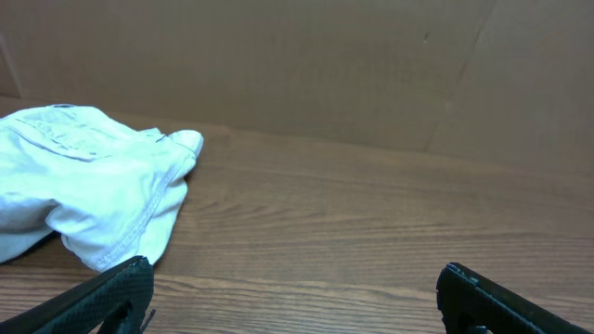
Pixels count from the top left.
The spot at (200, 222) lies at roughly 35.7 cm from the camera.
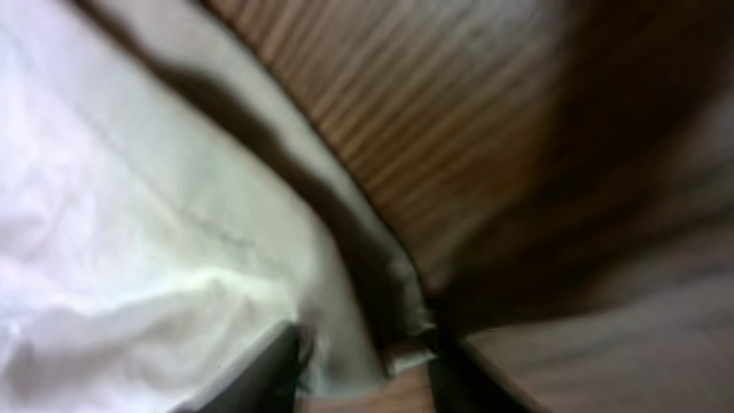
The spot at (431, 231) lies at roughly 7.7 cm from the camera.
